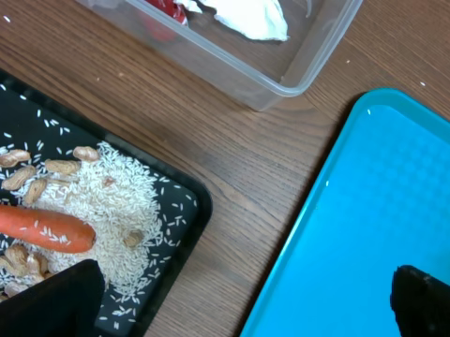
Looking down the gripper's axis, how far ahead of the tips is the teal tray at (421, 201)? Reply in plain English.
The approach depth from the fingertips to the teal tray at (421, 201) is about 22.8 cm.
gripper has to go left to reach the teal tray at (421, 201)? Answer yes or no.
no
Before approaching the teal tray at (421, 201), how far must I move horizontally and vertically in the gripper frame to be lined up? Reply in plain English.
In the gripper's own frame, pointing the fingers straight at the teal tray at (421, 201) calls for a shift of 20.0 cm right and 11.6 cm down.
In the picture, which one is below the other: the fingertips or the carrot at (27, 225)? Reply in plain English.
In the picture, the fingertips are below the carrot at (27, 225).
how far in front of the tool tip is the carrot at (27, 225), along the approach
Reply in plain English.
The fingertips would draw even with the carrot at (27, 225) after a forward move of 13.4 cm.
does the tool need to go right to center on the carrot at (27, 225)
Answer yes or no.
no
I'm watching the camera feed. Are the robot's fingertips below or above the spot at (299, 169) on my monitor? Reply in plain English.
The robot's fingertips appear below the spot at (299, 169) in the photo.
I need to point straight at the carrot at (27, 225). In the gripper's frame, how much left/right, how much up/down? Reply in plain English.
The alignment correction needed for the carrot at (27, 225) in gripper coordinates is 18.4 cm left and 8.0 cm down.
